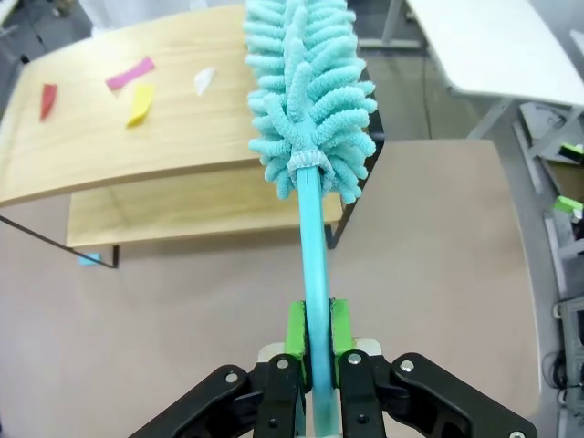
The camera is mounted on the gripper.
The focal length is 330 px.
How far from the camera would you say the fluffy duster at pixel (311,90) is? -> The depth is 130 mm.
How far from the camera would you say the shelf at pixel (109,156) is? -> The depth is 240 mm.
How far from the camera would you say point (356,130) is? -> The depth is 136 mm.
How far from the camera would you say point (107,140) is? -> The depth is 245 mm.
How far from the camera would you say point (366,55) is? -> The depth is 1726 mm.
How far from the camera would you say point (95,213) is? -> The depth is 414 mm.
